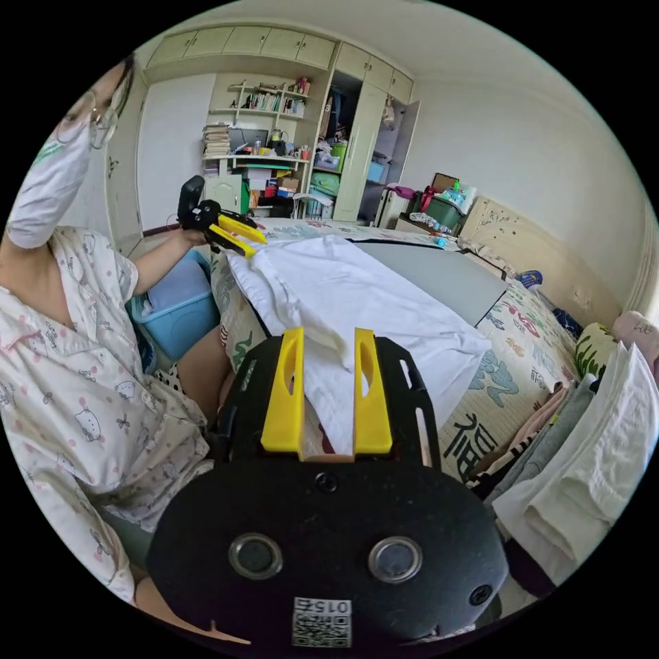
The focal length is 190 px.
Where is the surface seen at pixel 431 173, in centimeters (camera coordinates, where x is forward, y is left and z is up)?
(189.1, -141.0, 221.7)

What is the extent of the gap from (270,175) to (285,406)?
3.075 metres

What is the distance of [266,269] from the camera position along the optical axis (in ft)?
1.178

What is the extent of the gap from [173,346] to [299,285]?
73.0 centimetres

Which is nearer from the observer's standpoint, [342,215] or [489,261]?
[489,261]

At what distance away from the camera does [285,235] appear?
2.099ft

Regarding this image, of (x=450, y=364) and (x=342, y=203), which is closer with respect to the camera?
(x=450, y=364)

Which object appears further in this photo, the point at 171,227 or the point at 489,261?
the point at 171,227

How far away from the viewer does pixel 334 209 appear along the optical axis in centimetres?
255.7

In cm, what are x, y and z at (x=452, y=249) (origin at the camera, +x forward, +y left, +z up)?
(133.3, -102.4, 70.5)

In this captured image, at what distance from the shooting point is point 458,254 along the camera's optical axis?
118.9 cm

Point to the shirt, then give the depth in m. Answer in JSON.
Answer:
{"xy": [356, 295], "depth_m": 0.356}

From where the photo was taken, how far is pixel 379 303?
358 millimetres

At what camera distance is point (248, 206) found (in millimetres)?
2181

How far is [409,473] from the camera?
45 millimetres

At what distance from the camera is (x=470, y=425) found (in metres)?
0.214

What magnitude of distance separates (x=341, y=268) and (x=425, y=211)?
2.266 m

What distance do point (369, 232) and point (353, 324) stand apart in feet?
2.814
